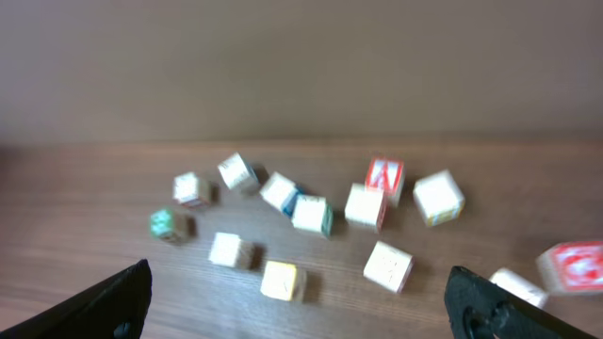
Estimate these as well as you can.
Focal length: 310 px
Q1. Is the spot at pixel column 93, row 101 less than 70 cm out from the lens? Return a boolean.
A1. true

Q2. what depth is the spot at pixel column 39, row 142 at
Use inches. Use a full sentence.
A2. The camera sees the spot at pixel column 39, row 142 at a depth of 23.1 in.

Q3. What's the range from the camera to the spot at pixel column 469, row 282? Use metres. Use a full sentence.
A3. The spot at pixel column 469, row 282 sits 0.083 m from the camera.

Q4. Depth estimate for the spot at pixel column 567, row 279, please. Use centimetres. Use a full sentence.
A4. The spot at pixel column 567, row 279 has a depth from the camera of 20.6 cm.

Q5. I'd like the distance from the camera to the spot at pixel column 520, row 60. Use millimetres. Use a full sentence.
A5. From the viewpoint of this photo, the spot at pixel column 520, row 60 is 213 mm away.

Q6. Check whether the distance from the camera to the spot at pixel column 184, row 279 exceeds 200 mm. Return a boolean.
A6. true

